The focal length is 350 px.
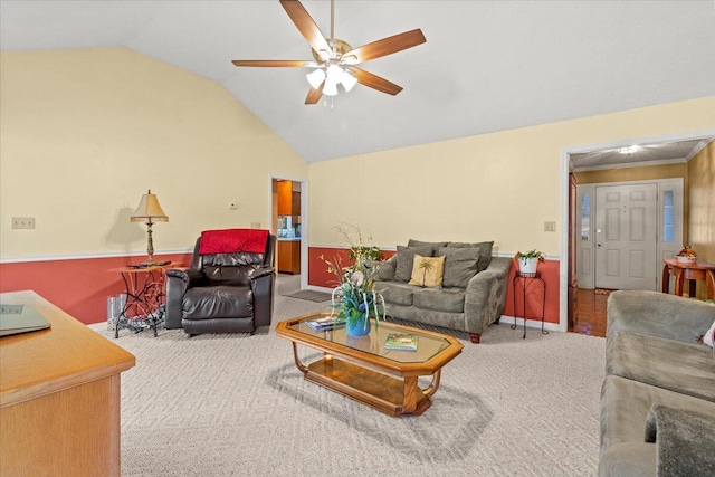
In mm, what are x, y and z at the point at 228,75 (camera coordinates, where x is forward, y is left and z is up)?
(4668, 1716, 2169)

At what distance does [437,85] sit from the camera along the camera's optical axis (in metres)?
3.81

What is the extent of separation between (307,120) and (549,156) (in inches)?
126

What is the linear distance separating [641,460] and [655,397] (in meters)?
0.71

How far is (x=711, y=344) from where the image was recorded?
1830mm

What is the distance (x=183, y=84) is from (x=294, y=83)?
1466 mm

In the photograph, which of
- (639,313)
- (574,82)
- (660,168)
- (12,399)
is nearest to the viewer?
(12,399)

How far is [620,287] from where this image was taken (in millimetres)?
6211

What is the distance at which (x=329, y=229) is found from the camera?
6.04m

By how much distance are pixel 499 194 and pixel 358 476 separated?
352 centimetres

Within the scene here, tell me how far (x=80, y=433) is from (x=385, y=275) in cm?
371

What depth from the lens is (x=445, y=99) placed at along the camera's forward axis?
398 centimetres

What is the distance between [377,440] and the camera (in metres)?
1.84

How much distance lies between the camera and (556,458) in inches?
67.3

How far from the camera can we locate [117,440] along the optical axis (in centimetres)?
74

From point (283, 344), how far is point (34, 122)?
10.8 ft

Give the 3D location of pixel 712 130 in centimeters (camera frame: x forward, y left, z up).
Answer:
(311, -314, 96)

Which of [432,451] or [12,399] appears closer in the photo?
[12,399]

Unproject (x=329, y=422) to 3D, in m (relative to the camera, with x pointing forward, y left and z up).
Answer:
(2.01, 0.16, -1.05)

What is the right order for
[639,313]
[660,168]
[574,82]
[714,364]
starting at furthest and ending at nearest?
[660,168] → [574,82] → [639,313] → [714,364]

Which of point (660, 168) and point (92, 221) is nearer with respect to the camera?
point (92, 221)

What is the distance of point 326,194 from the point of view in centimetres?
603

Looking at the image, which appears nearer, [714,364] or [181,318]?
[714,364]
